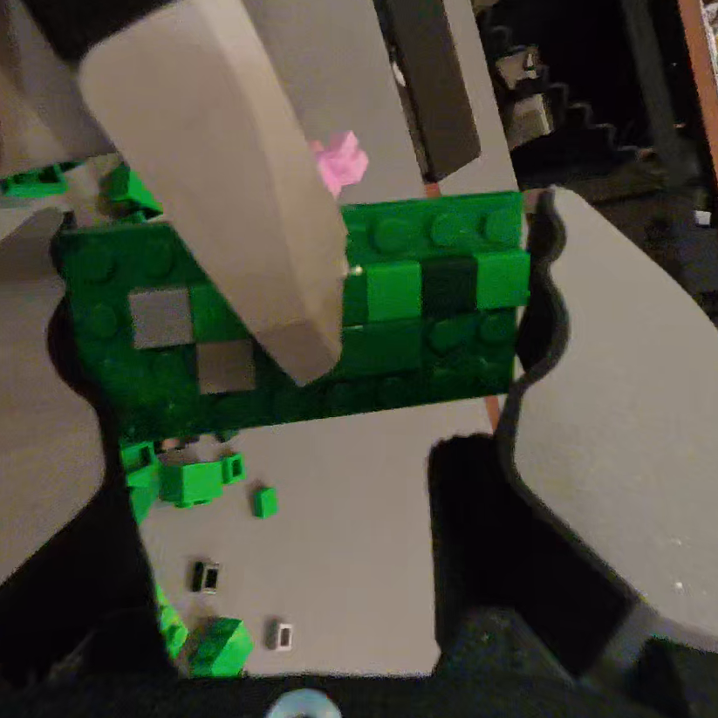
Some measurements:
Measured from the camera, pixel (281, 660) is 0.240 meters away.
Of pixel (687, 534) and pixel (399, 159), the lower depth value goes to pixel (687, 534).
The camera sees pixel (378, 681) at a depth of 0.058 meters.
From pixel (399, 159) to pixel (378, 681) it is 0.322 meters.
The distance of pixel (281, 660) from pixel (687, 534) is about 0.191 meters.
